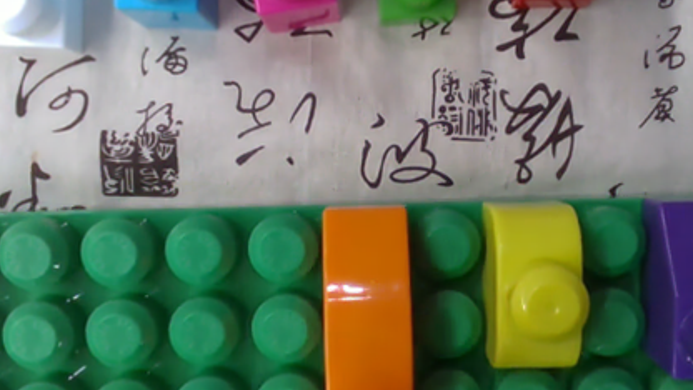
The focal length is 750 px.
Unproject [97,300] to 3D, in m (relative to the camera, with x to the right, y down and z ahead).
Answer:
(-0.099, 0.042, 0.303)

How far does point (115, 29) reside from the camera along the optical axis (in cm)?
32.4

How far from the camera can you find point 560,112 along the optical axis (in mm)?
320

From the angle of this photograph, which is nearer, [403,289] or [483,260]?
[403,289]

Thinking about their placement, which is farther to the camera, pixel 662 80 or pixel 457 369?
pixel 662 80

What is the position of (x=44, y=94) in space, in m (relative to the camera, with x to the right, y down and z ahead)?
(-0.127, -0.042, 0.326)

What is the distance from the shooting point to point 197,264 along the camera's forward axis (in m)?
0.29

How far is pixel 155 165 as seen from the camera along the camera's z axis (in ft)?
1.07

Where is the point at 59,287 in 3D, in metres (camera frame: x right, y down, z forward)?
(-0.113, 0.036, 0.301)

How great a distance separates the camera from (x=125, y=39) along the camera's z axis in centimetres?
32.4

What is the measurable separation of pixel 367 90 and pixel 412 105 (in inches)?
0.79

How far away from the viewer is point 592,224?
0.940 feet

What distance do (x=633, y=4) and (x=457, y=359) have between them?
0.17 metres

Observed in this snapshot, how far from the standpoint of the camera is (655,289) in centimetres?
28.2

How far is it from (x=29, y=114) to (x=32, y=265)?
0.238 feet

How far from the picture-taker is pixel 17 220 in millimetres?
305

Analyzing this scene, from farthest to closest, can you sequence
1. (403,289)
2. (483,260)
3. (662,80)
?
(662,80), (483,260), (403,289)

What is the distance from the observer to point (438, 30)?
0.32 metres

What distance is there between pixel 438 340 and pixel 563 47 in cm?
13.6

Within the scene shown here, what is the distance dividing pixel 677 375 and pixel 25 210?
269 millimetres

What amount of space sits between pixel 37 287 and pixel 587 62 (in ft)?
0.79

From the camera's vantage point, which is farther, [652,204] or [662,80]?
[662,80]

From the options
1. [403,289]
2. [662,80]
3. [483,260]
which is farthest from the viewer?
[662,80]
